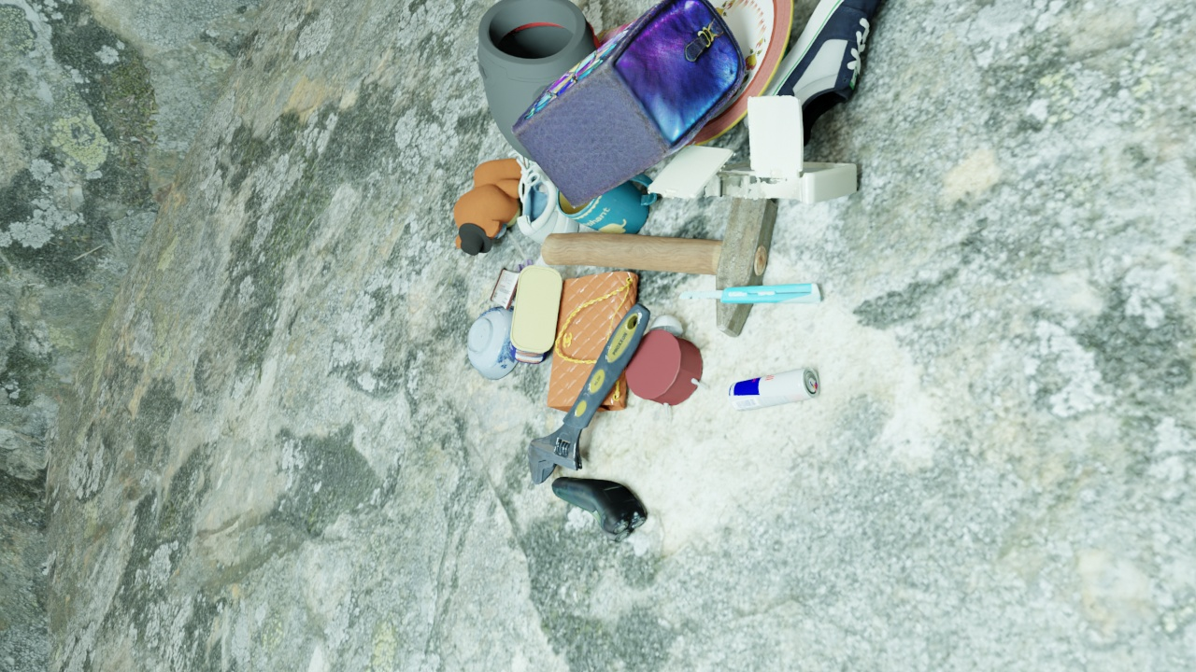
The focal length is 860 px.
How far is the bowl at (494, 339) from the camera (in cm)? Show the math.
Edge pixels: (492, 307), (492, 380)
True size parallel to the image plane ≈ 10.7 cm
Apparent size = 380 - 307 = 73 px
Distance from the camera = focal length × true size / apparent size = 860 × 10.7 / 73 = 126.1 cm
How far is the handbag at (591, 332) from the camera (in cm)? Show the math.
Edge pixels: (614, 271), (600, 411)
True size parallel to the image plane ≈ 17.9 cm
Apparent size = √((614 - 600)² + (411 - 271)²) = 141 px
Distance from the camera = focal length × true size / apparent size = 860 × 17.9 / 141 = 109.2 cm
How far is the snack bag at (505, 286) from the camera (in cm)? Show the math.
Edge pixels: (509, 269), (499, 307)
True size parallel to the image plane ≈ 5.6 cm
Apparent size = √((509 - 499)² + (307 - 269)²) = 39 px
Distance from the camera = focal length × true size / apparent size = 860 × 5.6 / 39 = 123.5 cm
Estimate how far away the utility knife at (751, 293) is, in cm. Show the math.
Edge pixels: (680, 295), (821, 292)
True size parallel to the image plane ≈ 15.0 cm
Apparent size = √((821 - 680)² + (295 - 292)²) = 141 px
Distance from the camera = focal length × true size / apparent size = 860 × 15.0 / 141 = 91.5 cm
